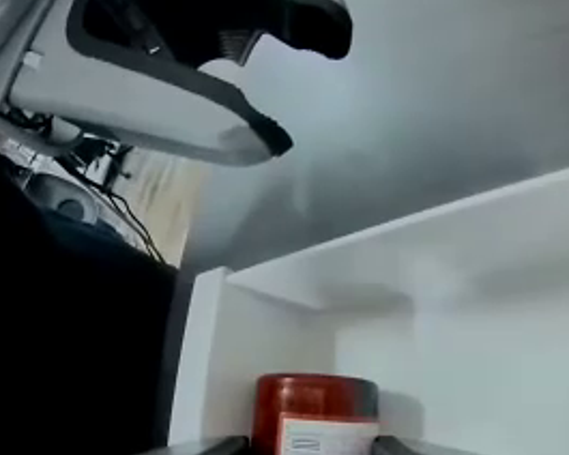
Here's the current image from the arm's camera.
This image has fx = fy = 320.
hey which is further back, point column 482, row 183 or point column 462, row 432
Point column 482, row 183.
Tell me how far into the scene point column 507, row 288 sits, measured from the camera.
101 millimeters.
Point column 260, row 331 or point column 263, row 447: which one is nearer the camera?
Point column 263, row 447.
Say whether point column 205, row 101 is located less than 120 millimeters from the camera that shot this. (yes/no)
Yes.
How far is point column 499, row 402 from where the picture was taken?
86 millimeters.
